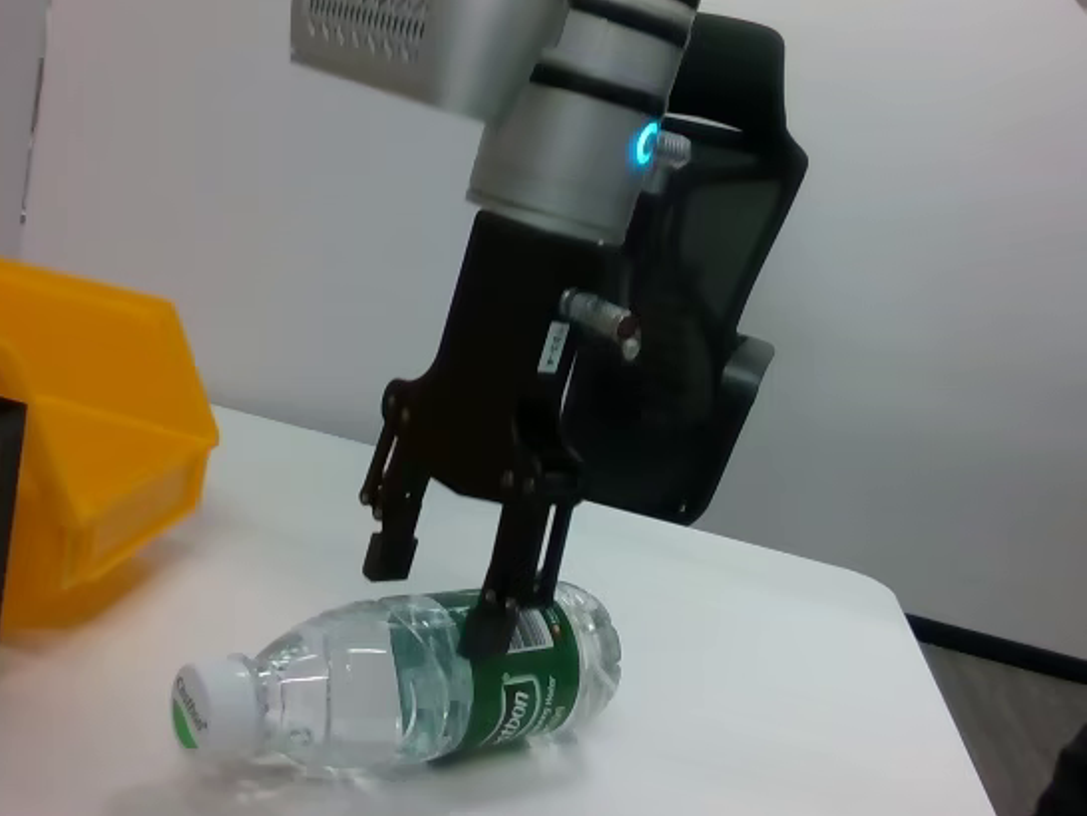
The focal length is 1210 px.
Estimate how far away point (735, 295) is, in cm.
204.1
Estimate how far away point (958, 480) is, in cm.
239.1
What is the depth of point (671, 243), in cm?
204.6
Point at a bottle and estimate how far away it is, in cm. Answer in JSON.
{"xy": [367, 687], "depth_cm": 41.2}
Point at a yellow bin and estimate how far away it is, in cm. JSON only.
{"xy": [120, 426], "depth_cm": 57.9}
